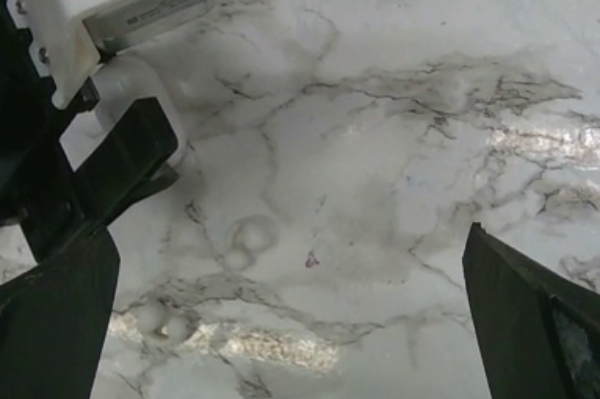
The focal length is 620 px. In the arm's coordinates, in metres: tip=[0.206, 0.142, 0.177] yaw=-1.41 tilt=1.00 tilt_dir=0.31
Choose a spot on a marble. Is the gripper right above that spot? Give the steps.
Marble: at (516, 10)
Spot straight below the gripper: (375, 242)
Error right in the picture ≈ 0.073 m
Error up in the picture ≈ 0.113 m
Picture right, in the arm's axes = (cos(yaw), sin(yaw)) = (cos(-1.41), sin(-1.41)) = (0.160, -0.987)
Picture up, in the arm's axes = (-sin(yaw), cos(yaw)) = (0.987, 0.160)
Move = error right × picture right + error up × picture up = 0.073 × (0.160, -0.987) + 0.113 × (0.987, 0.160) = (0.123, -0.054) m
Goal = tip + move = (0.206, 0.142) + (0.123, -0.054) = (0.329, 0.088) m
Distance to move = √(0.123² + (-0.054)²) = 0.134 m
Lined up (within 0.02 m)? 0.134 ≥ 0.02, so no
